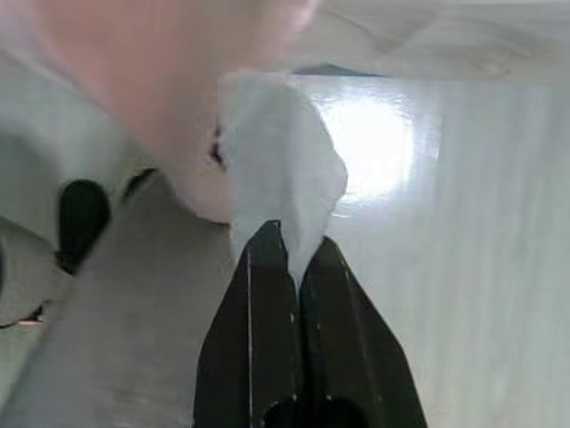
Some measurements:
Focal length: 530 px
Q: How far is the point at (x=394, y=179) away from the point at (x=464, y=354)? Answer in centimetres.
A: Estimated: 26.2 centimetres.
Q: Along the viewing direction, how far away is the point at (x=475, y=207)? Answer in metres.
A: Looks like 0.700 metres.
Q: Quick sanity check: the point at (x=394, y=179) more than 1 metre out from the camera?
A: no
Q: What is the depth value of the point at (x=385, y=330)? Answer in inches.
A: About 3.0 inches.
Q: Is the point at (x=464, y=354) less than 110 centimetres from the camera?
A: yes
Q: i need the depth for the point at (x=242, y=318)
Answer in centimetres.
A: It's 7.5 centimetres away.
